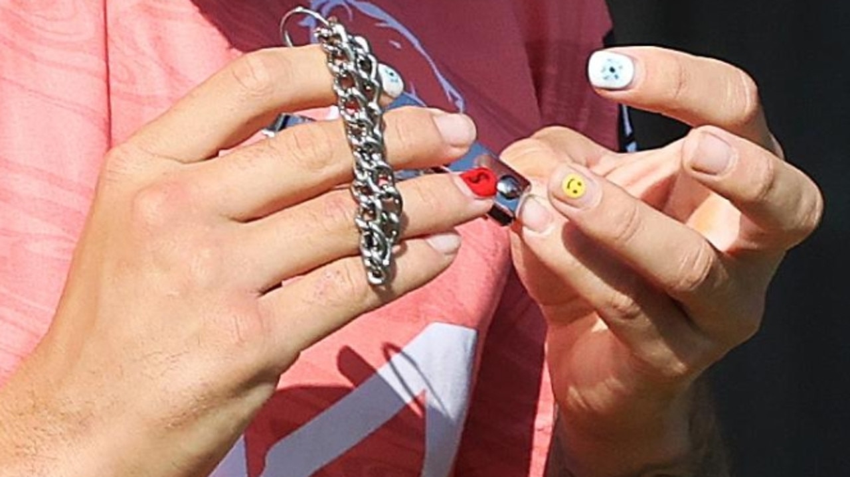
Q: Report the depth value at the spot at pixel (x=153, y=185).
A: Somewhere near 0.803 m.
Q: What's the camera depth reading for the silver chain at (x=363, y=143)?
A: The silver chain at (x=363, y=143) sits about 0.806 m away.
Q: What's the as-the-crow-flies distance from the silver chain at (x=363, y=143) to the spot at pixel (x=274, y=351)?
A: About 0.071 m apart.
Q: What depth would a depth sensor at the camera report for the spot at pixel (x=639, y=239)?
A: The camera is 0.859 m from the spot at pixel (x=639, y=239).
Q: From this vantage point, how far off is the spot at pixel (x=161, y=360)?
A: About 0.796 m.
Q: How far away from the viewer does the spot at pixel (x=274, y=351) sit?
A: It's 0.797 m away.
